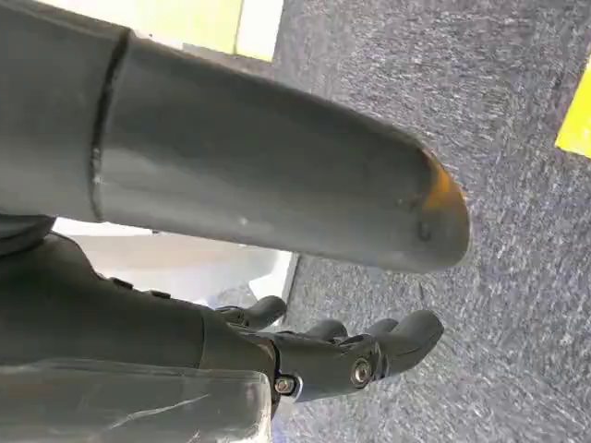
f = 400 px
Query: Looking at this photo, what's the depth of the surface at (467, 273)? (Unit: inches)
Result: 24 inches
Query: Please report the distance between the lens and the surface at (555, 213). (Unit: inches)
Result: 20 inches
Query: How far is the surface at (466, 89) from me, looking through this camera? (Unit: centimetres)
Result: 62 centimetres
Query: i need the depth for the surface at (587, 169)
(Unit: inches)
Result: 18 inches
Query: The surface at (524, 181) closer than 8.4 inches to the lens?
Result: no
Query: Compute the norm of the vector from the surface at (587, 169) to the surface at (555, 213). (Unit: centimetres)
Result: 7 centimetres
